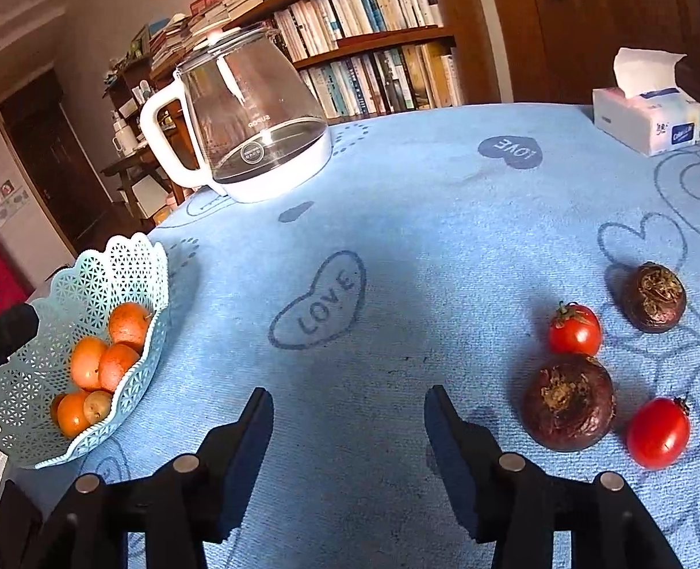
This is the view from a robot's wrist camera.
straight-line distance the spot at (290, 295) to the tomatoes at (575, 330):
176 mm.
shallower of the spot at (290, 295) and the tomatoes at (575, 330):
The tomatoes at (575, 330).
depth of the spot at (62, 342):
255 mm.
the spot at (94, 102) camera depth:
2835 mm.
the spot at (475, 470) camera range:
73 mm.
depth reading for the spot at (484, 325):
175 mm.
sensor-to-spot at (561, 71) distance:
771 mm.
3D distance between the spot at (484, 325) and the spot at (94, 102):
4501 mm.
